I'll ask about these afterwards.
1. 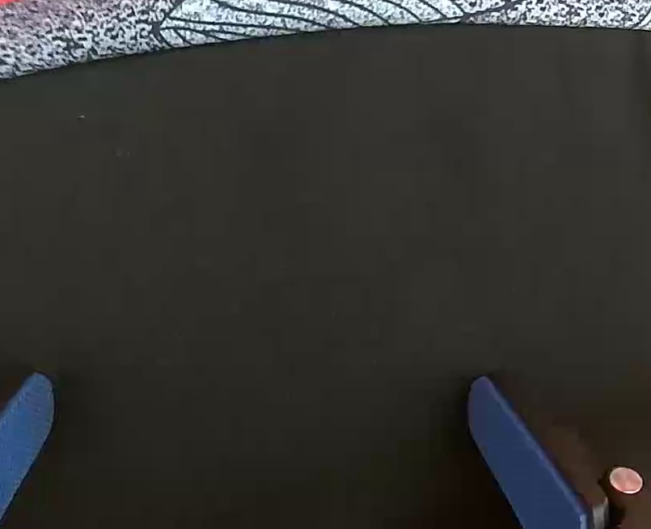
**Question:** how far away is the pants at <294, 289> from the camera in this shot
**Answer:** 10.7 cm

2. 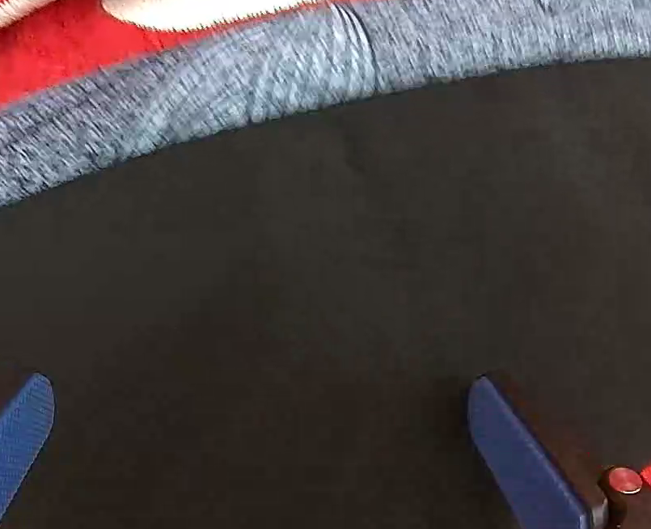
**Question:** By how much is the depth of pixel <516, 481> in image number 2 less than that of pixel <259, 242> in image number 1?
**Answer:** 2.1 cm

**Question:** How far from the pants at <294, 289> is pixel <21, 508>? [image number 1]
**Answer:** 8.4 cm

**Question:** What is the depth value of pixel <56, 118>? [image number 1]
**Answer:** 11.2 cm

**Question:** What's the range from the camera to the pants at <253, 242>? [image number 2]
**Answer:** 11.7 cm

